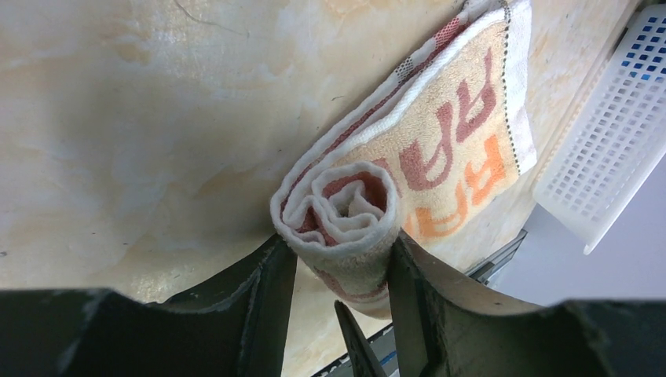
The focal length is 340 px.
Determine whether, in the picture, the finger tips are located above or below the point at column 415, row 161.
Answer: Below.
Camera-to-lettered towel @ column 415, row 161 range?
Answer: About 0.161 meters.
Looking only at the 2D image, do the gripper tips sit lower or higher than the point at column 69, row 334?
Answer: Higher.
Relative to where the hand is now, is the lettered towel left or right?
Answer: Right.
